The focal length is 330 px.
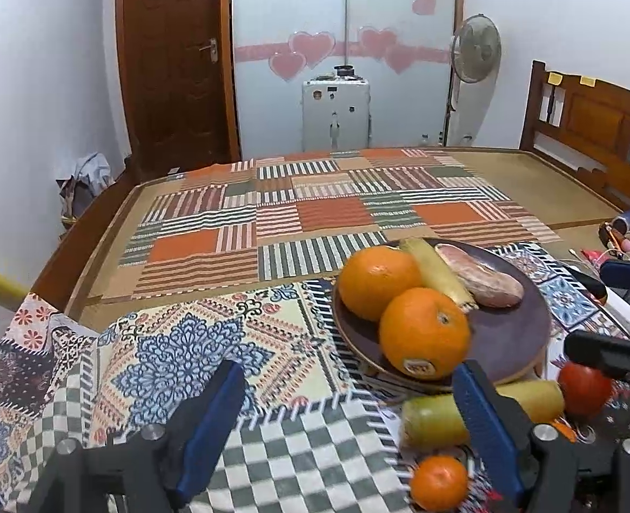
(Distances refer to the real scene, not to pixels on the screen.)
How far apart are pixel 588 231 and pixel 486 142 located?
4.190 ft

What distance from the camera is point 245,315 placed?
1.007ft

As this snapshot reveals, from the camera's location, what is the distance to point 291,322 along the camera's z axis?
0.966 feet

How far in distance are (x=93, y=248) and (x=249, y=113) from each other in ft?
4.749

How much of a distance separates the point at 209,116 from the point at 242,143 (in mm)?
644

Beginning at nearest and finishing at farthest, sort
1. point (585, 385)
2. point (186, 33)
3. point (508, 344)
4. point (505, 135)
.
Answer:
point (585, 385) < point (508, 344) < point (505, 135) < point (186, 33)

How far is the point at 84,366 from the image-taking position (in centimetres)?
26.0

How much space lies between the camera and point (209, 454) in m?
0.075

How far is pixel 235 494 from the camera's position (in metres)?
0.164

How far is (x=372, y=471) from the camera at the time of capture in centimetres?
17.2

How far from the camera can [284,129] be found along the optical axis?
2017mm

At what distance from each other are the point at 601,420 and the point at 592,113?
4.832ft

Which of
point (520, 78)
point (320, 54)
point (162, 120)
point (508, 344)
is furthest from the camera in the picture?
point (162, 120)

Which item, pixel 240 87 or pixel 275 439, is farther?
pixel 240 87

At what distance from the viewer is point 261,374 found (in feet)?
0.813

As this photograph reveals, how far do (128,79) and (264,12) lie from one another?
126.3 centimetres

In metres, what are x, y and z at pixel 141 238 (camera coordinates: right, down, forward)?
(-0.480, -0.054, 0.830)

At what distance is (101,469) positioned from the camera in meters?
0.056

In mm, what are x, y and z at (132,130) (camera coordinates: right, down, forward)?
(-1523, -1041, 2300)

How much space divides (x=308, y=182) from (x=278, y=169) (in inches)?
7.13

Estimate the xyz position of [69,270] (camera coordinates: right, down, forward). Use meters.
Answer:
(-0.595, 0.021, 0.639)

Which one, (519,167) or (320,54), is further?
(320,54)

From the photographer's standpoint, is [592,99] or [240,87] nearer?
[592,99]
